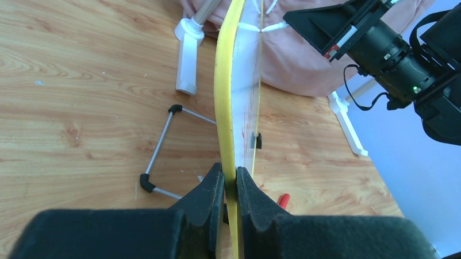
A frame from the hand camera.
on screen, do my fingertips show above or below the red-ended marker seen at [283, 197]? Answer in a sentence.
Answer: The fingertips appear above the red-ended marker seen at [283, 197] in the picture.
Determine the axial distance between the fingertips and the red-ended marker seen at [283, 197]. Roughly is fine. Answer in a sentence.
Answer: For the fingertips to be even with the red-ended marker seen at [283, 197], the arm must advance 12 centimetres.
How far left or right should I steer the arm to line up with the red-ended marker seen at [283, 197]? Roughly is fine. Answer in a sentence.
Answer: The side offset from the fingertips to the red-ended marker seen at [283, 197] works out to 9 centimetres to the right.
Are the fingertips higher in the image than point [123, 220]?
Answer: Yes.
